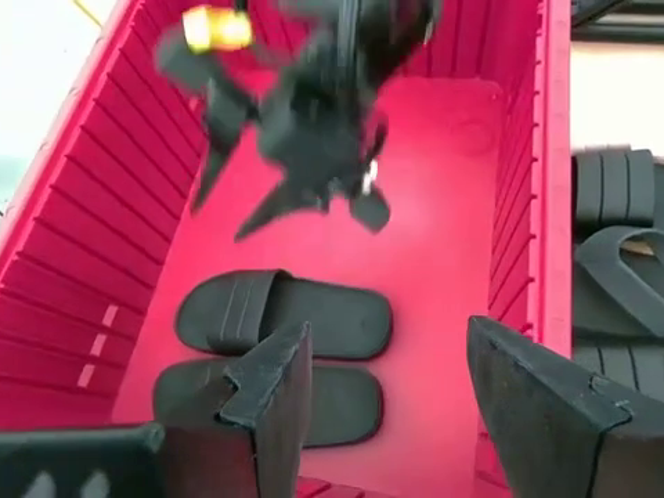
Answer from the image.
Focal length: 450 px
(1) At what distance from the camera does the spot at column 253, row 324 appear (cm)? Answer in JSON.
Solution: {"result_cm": 45}
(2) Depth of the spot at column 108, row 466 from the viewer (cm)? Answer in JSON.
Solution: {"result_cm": 4}
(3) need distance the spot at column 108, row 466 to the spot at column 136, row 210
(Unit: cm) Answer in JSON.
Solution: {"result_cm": 51}
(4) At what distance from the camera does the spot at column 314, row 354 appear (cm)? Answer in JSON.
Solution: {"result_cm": 47}
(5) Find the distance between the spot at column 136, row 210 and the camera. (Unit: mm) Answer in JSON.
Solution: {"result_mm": 504}
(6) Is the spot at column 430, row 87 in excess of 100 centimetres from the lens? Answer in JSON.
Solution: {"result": false}
